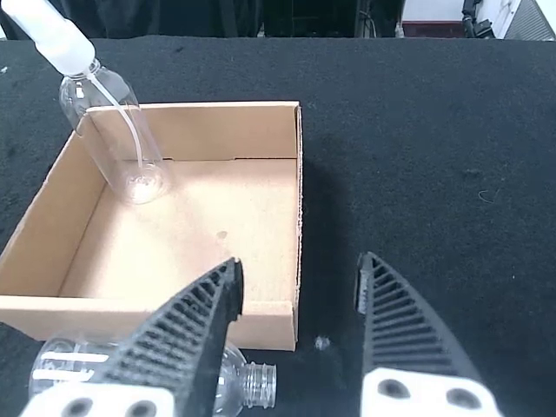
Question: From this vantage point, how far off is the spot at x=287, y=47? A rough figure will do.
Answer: 37 cm.

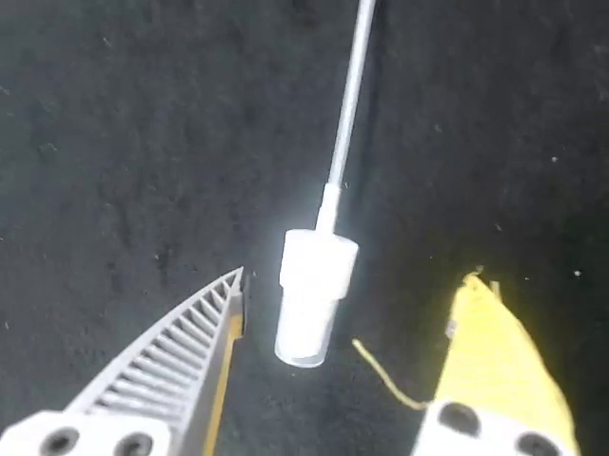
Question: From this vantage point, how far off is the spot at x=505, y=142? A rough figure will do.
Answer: 13 cm.

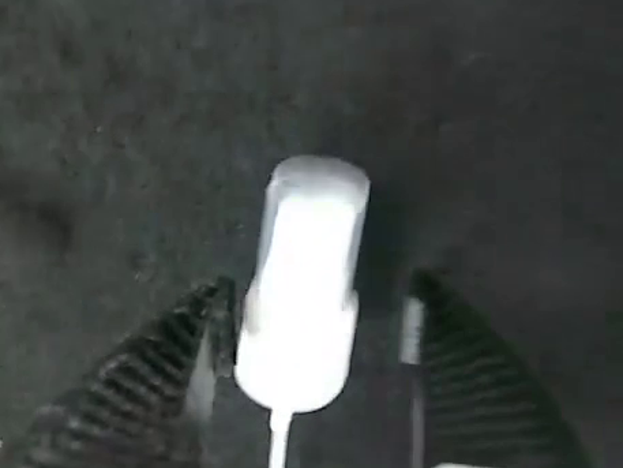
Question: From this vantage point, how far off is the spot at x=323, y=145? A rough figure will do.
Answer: 12 cm.

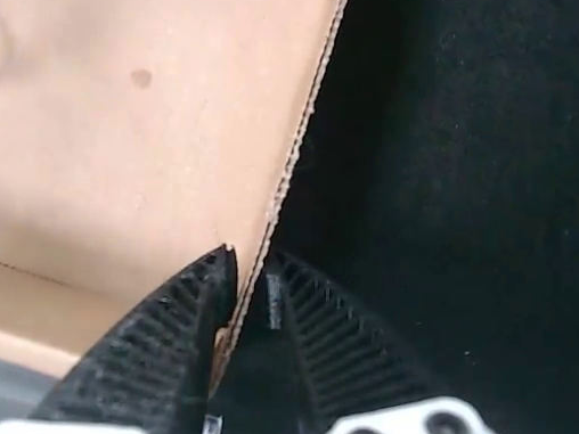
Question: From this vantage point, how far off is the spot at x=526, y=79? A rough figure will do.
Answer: 16 cm.

